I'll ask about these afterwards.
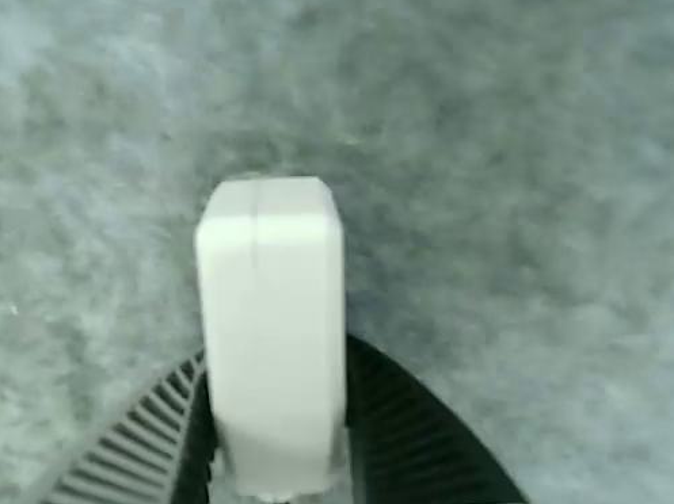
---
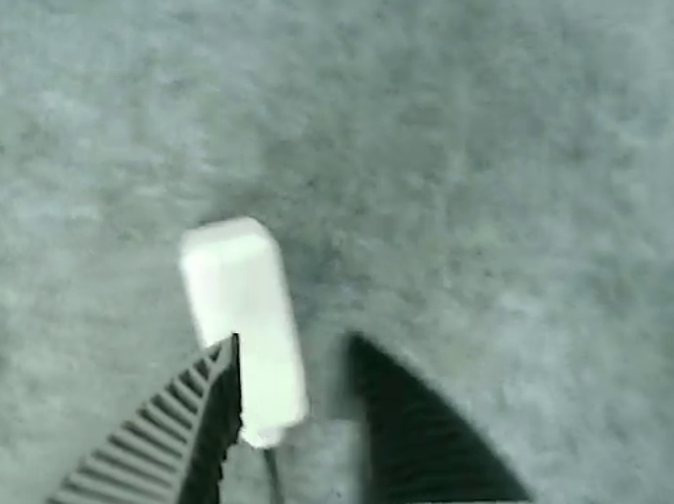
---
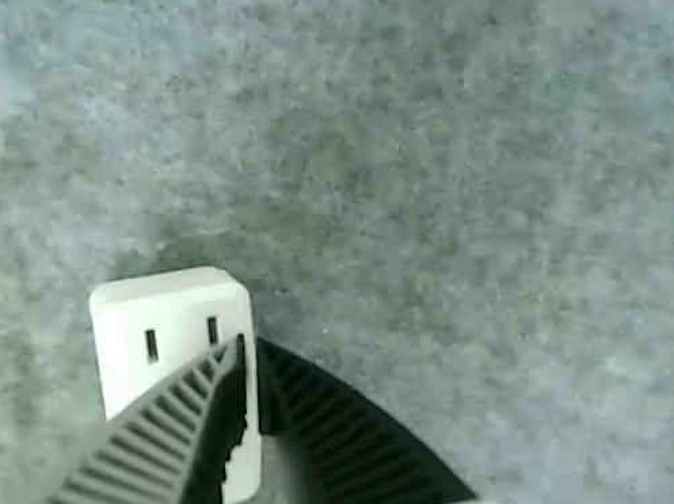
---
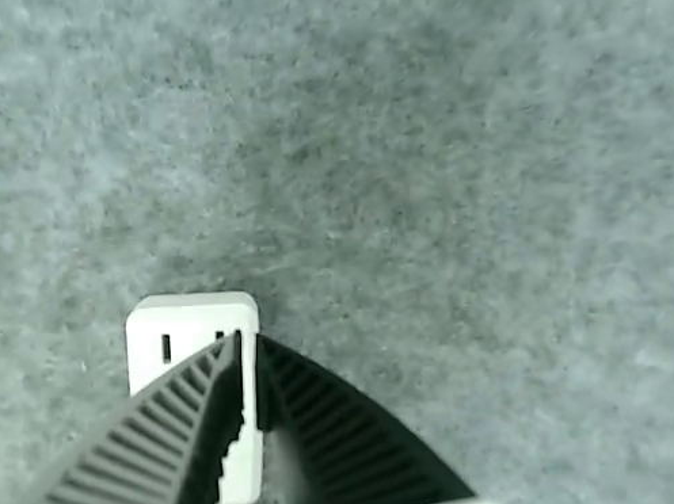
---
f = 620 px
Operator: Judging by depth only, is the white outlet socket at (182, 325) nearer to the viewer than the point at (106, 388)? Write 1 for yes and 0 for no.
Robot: 1
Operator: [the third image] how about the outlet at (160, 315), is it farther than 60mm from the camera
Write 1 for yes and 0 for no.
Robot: 1
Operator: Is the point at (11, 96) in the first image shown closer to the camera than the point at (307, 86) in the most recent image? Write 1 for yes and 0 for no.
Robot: 1
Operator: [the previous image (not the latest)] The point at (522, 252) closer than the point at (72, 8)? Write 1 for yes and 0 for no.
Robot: 0
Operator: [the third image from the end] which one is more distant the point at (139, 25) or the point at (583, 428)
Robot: The point at (583, 428).
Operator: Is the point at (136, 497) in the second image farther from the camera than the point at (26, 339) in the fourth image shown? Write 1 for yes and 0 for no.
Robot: 0
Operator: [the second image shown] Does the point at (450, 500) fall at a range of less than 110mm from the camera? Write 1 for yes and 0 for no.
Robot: 1
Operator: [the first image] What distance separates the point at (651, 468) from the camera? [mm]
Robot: 141mm.
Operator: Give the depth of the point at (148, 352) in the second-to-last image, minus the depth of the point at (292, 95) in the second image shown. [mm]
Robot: -57mm.
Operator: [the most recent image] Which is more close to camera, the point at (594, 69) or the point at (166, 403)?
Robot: The point at (166, 403).
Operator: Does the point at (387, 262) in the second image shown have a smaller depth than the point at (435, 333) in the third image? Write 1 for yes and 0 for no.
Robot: 0
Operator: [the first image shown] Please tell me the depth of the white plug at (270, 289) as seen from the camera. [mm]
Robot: 87mm.
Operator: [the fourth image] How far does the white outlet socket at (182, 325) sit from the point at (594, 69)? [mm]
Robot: 119mm.
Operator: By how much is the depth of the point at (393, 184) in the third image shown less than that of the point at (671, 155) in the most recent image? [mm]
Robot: 33mm.
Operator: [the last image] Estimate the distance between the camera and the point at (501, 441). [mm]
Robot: 173mm.
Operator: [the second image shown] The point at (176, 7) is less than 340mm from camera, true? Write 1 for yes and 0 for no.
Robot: 1
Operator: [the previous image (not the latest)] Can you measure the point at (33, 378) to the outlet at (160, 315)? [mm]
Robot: 40mm.
